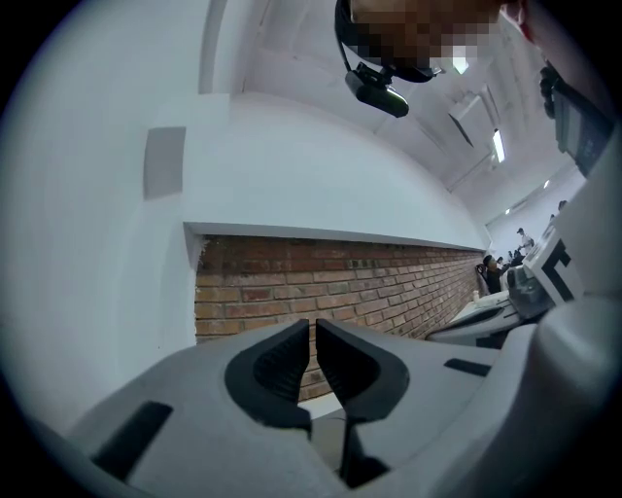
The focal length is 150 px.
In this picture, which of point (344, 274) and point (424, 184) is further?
point (424, 184)

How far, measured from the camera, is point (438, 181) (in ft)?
7.429

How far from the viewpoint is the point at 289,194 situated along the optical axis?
58.9 cm

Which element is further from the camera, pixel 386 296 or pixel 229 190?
pixel 386 296

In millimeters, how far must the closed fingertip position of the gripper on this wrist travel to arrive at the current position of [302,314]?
501

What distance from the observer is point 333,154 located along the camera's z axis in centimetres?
88.5

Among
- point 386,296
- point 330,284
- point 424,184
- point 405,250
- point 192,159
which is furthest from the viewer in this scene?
point 424,184

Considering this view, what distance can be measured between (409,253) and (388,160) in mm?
982

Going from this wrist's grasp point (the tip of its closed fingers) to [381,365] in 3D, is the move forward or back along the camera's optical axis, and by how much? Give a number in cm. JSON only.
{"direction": "back", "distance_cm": 5.9}

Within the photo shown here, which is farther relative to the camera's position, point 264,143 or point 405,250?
point 405,250

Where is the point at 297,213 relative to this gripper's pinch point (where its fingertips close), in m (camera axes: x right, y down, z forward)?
(-0.064, -0.189, 0.456)

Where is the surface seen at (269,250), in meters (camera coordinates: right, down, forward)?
(-0.185, 0.012, 0.625)

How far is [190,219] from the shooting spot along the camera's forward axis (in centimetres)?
40.0

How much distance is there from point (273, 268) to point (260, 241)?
0.136 meters

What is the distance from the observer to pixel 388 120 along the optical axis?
1.426m

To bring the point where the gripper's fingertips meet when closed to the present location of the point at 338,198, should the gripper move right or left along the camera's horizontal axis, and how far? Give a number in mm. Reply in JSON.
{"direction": "right", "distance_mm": 124}

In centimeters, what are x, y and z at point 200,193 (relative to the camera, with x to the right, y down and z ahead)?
(-40.6, -20.0, 44.0)

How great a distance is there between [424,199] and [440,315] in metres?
1.105

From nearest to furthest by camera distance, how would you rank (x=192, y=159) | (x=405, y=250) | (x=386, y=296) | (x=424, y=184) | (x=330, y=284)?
1. (x=192, y=159)
2. (x=330, y=284)
3. (x=386, y=296)
4. (x=405, y=250)
5. (x=424, y=184)

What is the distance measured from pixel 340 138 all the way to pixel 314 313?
1.328 m

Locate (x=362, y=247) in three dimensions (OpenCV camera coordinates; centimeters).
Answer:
(30.2, -0.1, 83.8)

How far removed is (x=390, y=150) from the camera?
154.8 cm

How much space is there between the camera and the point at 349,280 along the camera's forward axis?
0.708m

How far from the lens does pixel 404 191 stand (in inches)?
43.26

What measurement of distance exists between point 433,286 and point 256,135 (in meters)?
1.659

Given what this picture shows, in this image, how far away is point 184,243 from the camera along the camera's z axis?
0.400 metres

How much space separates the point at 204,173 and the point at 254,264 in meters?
0.426
